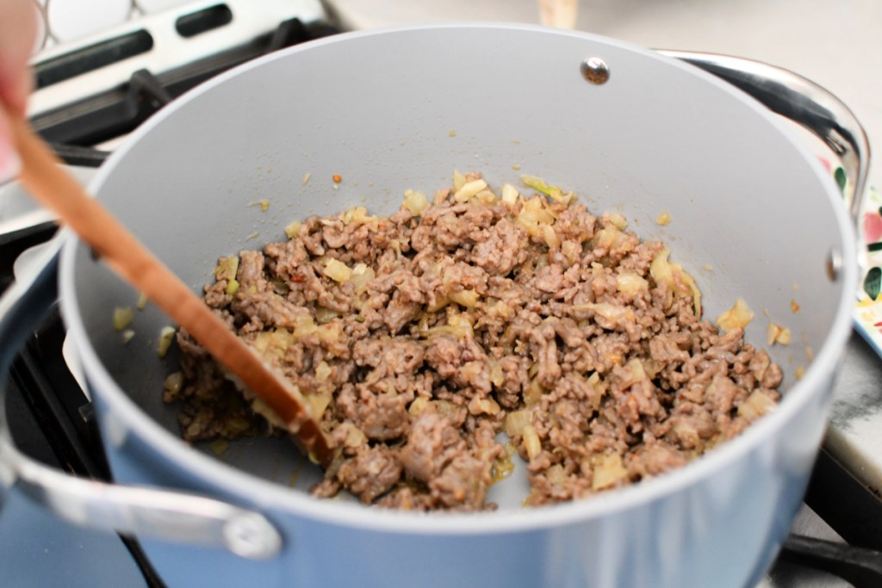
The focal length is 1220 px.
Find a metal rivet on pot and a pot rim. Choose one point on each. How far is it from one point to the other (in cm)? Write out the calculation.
Metal rivet on pot: pixel (251, 536), depth ≈ 35.4 cm
Pot rim: pixel (504, 516), depth ≈ 34.4 cm
Gap in the image plane ≈ 7.3 cm
Depth gap = 35.4 - 34.4 = 1.0 cm
Distance = sqrt(gap in the image plane^2 + depth gap^2) = sqrt(7.3^2 + 1.0^2) = 7.4 cm
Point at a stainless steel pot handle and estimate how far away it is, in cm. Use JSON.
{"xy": [802, 113], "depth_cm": 48.4}
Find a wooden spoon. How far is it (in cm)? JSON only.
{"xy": [160, 285], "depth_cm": 39.4}
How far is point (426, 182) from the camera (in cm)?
59.7
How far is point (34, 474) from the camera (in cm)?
36.1
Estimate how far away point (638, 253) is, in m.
0.561
